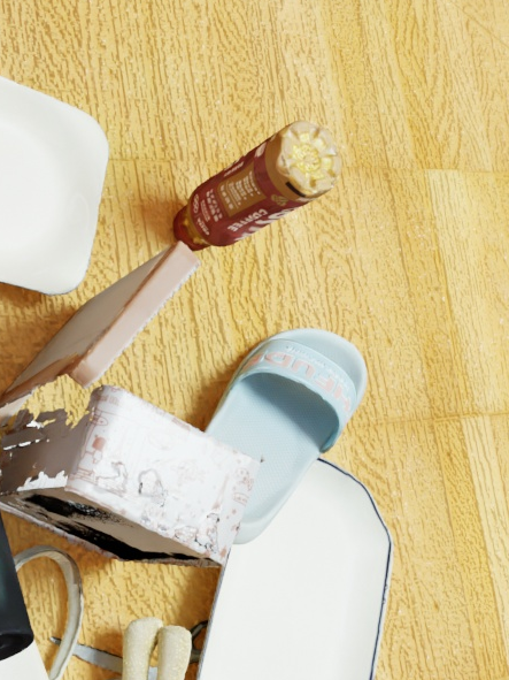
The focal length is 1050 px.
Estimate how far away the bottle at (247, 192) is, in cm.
83.7
